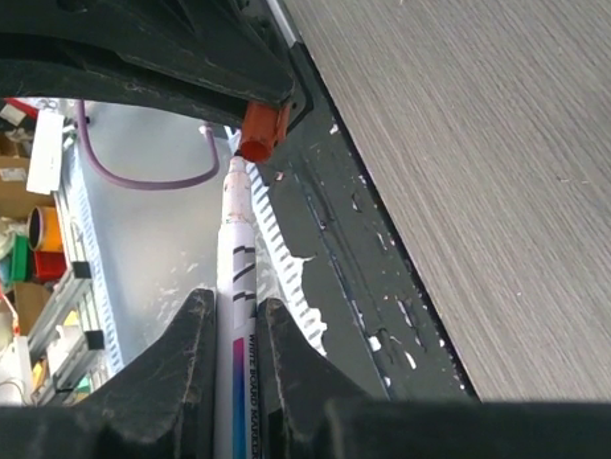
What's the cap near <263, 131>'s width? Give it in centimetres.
My estimate is 1.5 centimetres.

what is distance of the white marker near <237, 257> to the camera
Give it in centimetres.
About 14.5 centimetres.

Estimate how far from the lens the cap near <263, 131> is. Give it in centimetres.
The camera is 18.3 centimetres from the cap near <263, 131>.

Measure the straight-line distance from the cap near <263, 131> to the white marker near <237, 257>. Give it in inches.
That's roughly 2.2 inches.

